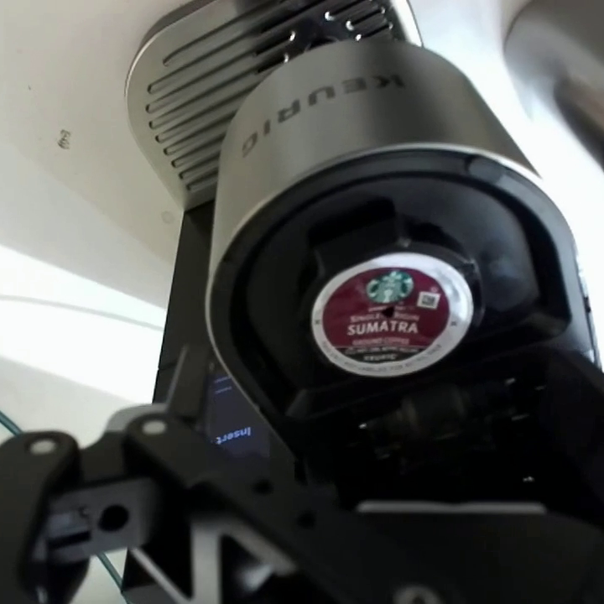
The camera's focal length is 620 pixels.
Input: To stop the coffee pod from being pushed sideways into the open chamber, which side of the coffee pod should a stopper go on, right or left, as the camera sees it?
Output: Right.
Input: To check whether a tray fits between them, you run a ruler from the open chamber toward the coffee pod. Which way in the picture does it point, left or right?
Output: Left.
